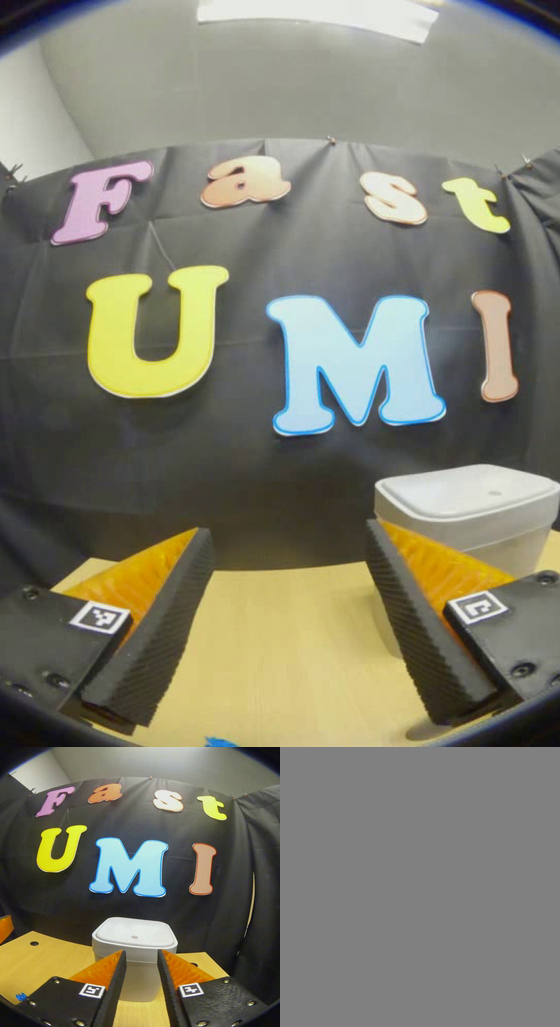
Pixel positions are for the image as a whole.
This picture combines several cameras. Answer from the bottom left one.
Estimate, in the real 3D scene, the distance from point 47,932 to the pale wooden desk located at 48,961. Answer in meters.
0.279 meters
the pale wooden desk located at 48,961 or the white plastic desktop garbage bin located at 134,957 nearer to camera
the white plastic desktop garbage bin
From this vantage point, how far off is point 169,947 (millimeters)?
251 millimeters
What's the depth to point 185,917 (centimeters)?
64.9 centimeters
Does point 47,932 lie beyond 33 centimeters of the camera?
yes
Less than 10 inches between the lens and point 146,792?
no
